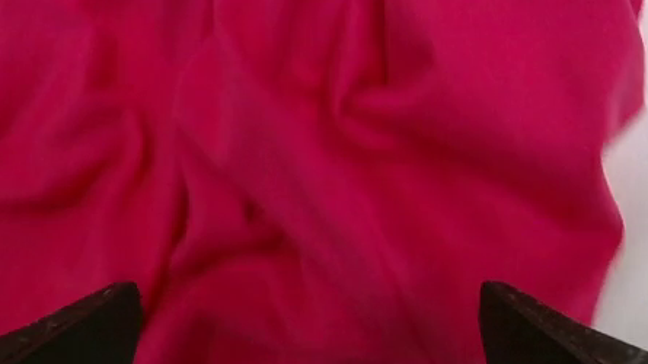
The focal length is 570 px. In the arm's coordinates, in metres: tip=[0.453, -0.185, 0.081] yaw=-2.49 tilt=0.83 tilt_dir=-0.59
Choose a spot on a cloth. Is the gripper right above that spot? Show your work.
Cloth: pixel (309, 107)
Spot straight below the gripper: (334, 277)
Gap right in the image ≈ -0.006 m
Gap up in the image ≈ 0.051 m
Image right, in the arm's axes = (cos(yaw), sin(yaw)) = (cos(-2.49), sin(-2.49)) = (-0.795, -0.606)
Image up, in the arm's axes = (-sin(yaw), cos(yaw)) = (0.606, -0.795)
Move = gap right × image right + gap up × image up = -0.006 × (-0.795, -0.606) + 0.051 × (0.606, -0.795) = (0.036, -0.037) m
Target = tip + move = (0.453, -0.185) + (0.036, -0.037) = (0.489, -0.222) m
Length of the move = √(0.036² + (-0.037)²) = 0.052 m
Lined up (within 0.02 m)? 0.052 ≥ 0.02, so no
